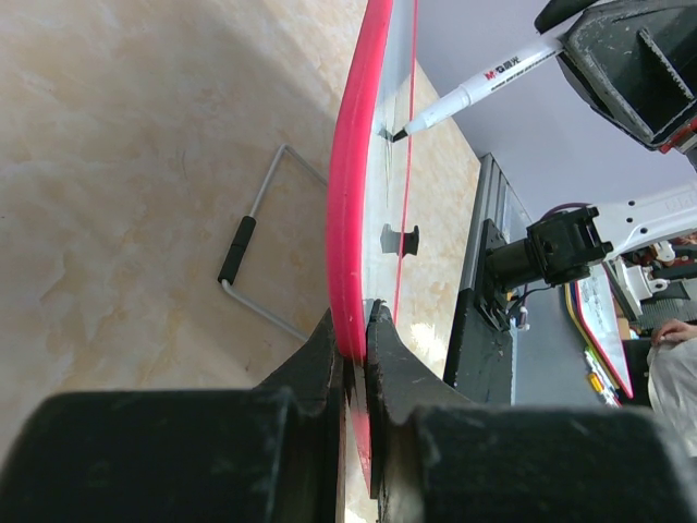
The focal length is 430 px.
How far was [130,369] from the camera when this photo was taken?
21.1 centimetres

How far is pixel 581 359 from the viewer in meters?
0.817

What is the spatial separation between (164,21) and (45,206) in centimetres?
17.2

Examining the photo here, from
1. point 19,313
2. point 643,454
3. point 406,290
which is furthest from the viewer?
point 406,290

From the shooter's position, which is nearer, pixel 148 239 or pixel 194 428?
pixel 194 428

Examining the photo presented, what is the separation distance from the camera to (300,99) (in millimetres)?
393

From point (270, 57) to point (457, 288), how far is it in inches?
13.09

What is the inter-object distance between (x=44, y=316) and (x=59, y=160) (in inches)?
3.20

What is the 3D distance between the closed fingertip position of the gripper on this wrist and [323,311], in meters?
0.182

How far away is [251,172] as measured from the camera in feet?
1.039

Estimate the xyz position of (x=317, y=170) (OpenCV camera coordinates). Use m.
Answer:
(-0.033, -0.081, 0.378)

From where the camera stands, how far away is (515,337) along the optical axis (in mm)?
604

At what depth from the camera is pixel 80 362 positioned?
196mm

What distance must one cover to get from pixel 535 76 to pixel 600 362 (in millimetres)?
567

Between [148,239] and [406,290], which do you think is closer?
[148,239]

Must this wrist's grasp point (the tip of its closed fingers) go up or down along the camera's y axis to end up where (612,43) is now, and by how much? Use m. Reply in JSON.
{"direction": "up", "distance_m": 0.108}

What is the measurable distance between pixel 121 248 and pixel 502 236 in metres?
0.576

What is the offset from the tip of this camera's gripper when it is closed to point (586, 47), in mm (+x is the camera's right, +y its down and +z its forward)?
(92, -105, 19)

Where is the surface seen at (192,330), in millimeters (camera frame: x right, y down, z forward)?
(-92, 39, 242)

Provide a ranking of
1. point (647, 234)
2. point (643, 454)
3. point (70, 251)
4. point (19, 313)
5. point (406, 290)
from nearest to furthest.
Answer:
point (643, 454) < point (19, 313) < point (70, 251) < point (406, 290) < point (647, 234)

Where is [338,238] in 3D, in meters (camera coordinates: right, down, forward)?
(-0.003, -0.005, 0.087)

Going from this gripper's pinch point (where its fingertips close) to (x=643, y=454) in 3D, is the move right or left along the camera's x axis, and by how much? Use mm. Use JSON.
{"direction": "right", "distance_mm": 21}

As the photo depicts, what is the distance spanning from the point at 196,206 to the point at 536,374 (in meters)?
0.543

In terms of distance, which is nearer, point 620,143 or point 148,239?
point 148,239

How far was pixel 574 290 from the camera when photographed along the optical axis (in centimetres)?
83.6

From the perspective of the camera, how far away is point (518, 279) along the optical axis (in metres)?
0.577

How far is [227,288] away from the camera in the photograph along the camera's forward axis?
0.869 ft
